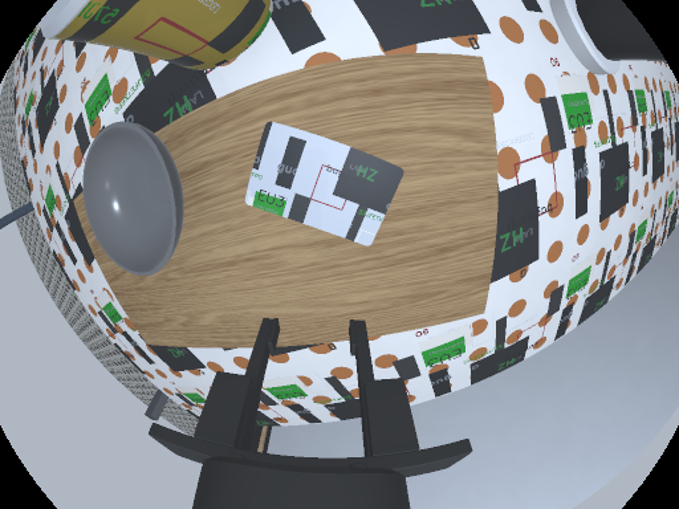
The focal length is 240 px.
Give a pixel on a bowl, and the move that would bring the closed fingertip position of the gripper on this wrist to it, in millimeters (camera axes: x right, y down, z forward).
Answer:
(133, 198), offset (-148, -84, 6)

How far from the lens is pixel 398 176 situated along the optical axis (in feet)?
0.430

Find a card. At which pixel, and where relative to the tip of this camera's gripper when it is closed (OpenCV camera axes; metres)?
[321, 183], offset (0.004, -0.081, 0.007)

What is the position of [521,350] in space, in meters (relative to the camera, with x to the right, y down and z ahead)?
(0.223, 0.117, 0.211)

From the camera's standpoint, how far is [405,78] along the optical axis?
105mm

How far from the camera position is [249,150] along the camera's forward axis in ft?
0.412

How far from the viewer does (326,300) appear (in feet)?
0.568

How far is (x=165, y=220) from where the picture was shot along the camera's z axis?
0.142 meters

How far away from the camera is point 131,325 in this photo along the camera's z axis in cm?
20.9

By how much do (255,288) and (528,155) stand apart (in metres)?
0.225

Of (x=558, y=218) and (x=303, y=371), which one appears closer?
(x=558, y=218)

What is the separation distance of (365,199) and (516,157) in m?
0.113

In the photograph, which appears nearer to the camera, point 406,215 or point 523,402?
point 406,215

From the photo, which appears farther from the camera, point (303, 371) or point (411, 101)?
point (303, 371)

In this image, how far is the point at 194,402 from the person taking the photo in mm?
288

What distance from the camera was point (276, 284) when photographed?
6.61 inches

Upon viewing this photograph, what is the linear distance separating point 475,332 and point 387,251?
0.130 metres

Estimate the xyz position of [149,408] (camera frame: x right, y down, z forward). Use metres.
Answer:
(-1.571, 1.275, 1.197)

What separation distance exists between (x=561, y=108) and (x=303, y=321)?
0.895 feet
